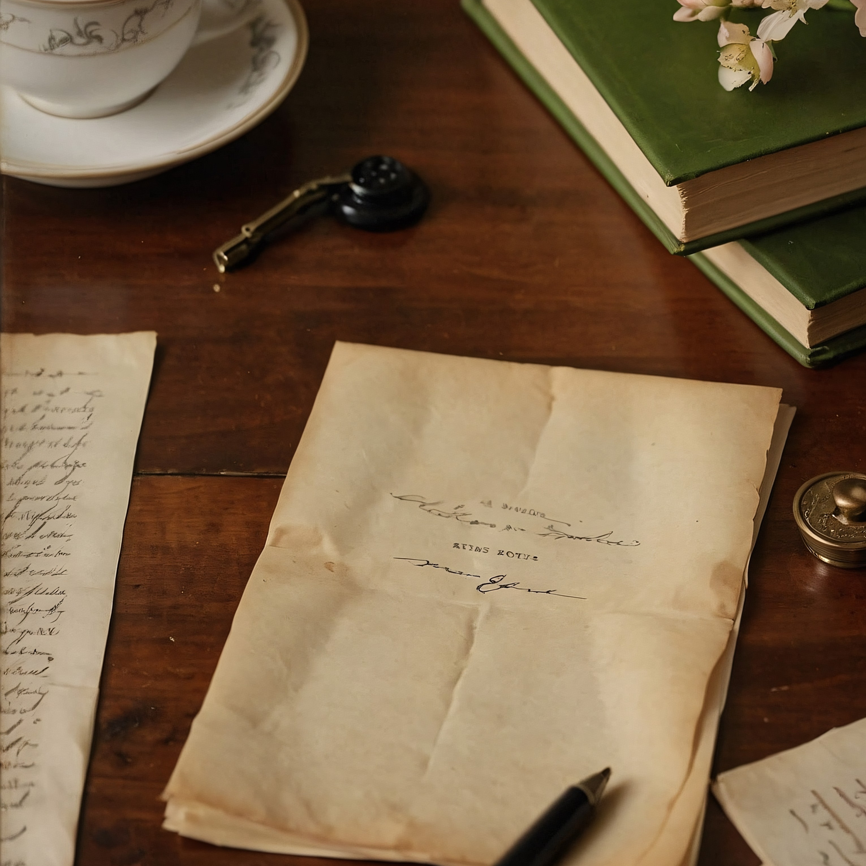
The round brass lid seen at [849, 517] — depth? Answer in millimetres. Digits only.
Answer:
643
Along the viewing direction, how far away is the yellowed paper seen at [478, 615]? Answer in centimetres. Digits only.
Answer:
62.9
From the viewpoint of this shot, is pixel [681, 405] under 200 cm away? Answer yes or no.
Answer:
yes
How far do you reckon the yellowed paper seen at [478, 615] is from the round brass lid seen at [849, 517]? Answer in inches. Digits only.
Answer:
5.2
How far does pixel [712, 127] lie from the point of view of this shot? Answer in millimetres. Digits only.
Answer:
700
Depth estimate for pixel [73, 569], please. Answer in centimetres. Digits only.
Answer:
64.9
